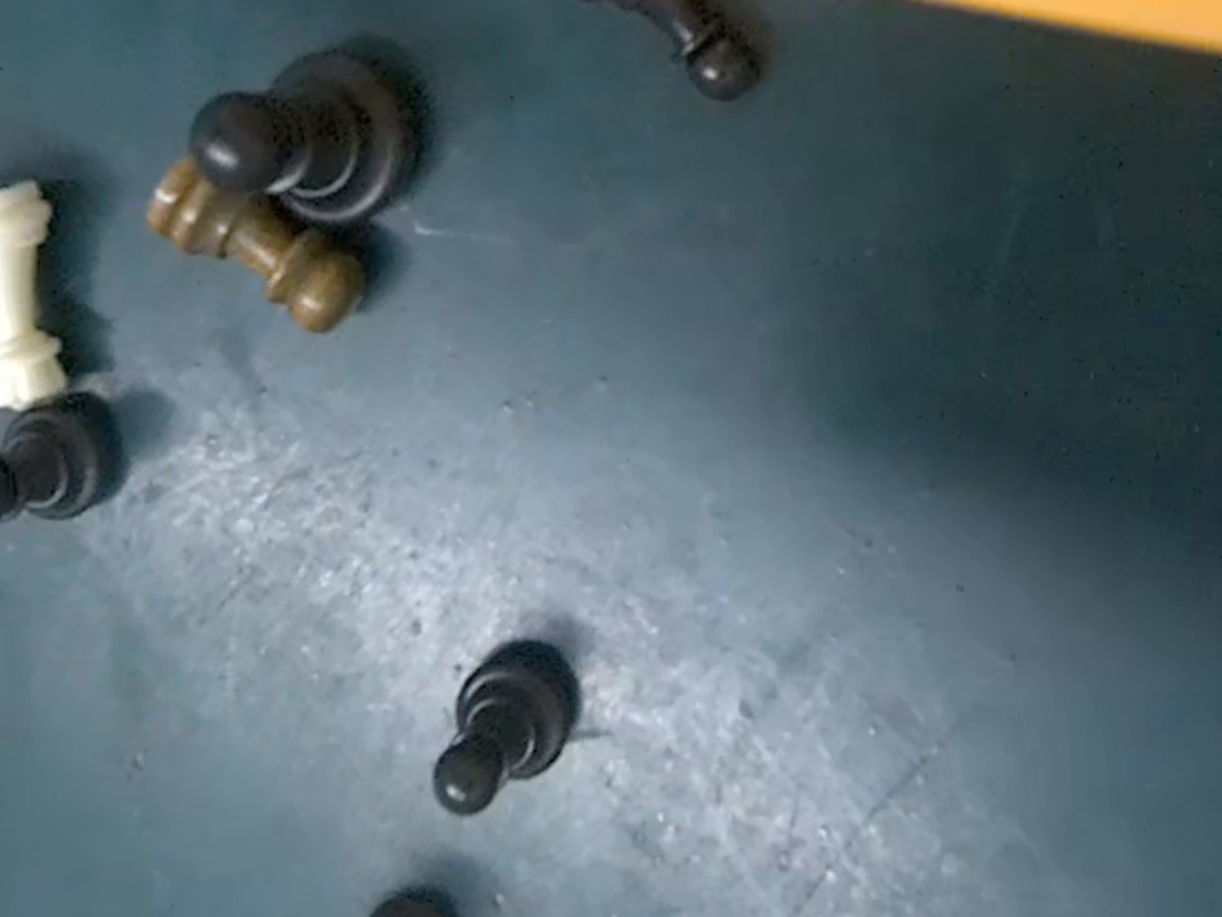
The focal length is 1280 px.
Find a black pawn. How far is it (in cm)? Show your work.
Position in the image: (520, 692)
Opposite edges: (483, 808), (536, 644)
Span in pixels = √((536 - 483)² + (808 - 644)²) = 172 px
Real span ≈ 2.3 cm
Distance from the camera = focal length × real span / span in pixels = 1280 × 2.3 / 172 = 17.1 cm
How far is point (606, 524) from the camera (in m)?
0.175
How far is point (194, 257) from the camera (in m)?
0.185
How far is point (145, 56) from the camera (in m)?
0.183
